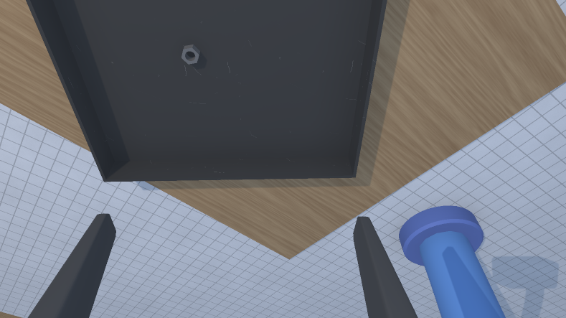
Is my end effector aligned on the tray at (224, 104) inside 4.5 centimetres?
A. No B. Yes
A
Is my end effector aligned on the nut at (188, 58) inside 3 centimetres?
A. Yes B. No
B
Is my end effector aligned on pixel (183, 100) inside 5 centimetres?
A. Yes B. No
B
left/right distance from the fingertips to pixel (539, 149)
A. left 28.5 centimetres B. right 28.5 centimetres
B
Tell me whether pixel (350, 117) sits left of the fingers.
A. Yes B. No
B
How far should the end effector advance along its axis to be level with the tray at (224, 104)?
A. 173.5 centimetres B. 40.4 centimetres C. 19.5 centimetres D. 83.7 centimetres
C
